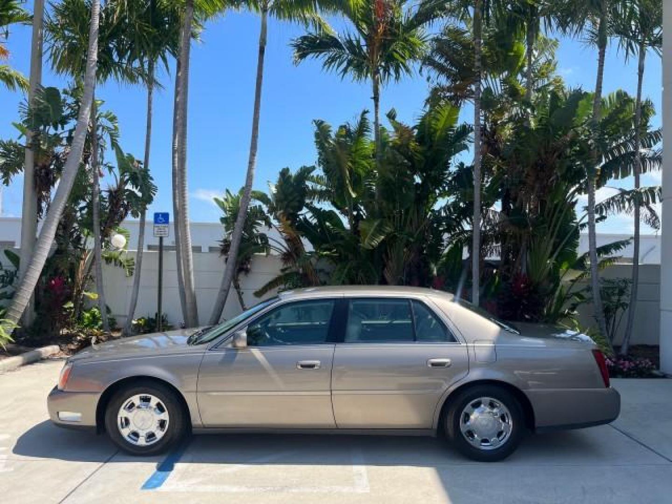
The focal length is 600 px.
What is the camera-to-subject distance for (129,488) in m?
4.76

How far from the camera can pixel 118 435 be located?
542 centimetres

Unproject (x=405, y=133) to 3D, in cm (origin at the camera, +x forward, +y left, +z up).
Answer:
(1180, -136, 232)

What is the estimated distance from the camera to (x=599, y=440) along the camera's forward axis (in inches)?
240

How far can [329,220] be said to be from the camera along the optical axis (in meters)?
12.9

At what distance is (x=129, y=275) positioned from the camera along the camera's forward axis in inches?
523

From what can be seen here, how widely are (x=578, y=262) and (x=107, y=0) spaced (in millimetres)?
10824

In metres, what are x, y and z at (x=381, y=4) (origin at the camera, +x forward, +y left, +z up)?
(11.85, -0.90, 4.87)

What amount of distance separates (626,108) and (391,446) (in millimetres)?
8501

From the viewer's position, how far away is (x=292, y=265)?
42.2 feet

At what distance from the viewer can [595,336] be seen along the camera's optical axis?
10.2 m

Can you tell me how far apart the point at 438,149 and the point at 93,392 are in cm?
858

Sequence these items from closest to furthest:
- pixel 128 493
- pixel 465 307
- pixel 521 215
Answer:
pixel 128 493, pixel 465 307, pixel 521 215

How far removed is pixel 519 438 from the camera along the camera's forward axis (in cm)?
536

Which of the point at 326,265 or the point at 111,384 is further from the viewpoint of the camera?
the point at 326,265

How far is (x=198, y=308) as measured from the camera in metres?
13.2

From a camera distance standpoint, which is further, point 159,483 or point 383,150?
point 383,150

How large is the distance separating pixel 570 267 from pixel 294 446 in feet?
27.4

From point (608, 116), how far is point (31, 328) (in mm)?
11606

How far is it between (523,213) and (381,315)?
707 cm

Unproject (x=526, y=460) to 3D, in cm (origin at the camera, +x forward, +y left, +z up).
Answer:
(546, -173, -189)

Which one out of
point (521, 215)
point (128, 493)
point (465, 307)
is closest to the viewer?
point (128, 493)
